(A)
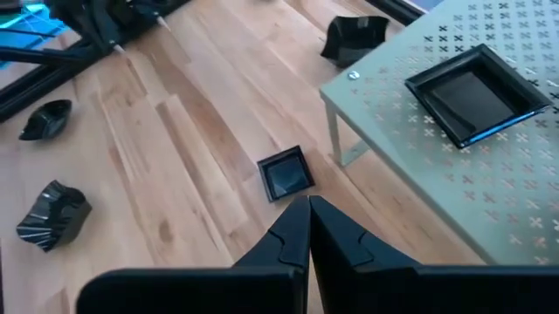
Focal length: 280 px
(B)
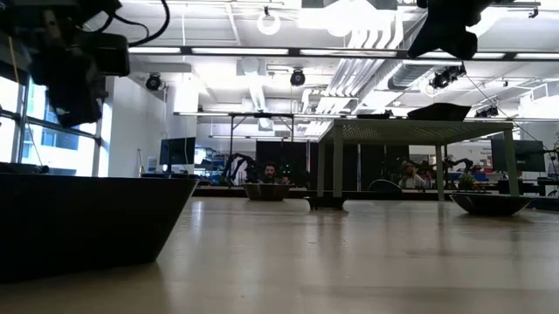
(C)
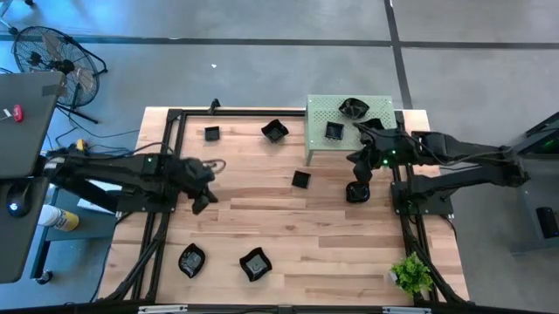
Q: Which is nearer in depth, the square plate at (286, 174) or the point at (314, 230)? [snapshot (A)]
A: The point at (314, 230)
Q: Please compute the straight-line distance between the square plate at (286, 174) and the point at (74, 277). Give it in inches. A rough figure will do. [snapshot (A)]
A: 13 inches
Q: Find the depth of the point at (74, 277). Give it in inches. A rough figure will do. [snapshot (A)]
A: 15 inches
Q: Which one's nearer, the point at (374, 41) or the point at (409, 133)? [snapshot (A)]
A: The point at (409, 133)
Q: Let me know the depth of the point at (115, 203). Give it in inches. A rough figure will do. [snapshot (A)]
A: 17 inches
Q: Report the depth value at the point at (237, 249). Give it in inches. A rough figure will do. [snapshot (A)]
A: 14 inches
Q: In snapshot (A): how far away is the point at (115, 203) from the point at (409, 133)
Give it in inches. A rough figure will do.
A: 17 inches
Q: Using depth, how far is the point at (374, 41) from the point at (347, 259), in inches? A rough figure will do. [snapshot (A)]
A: 17 inches
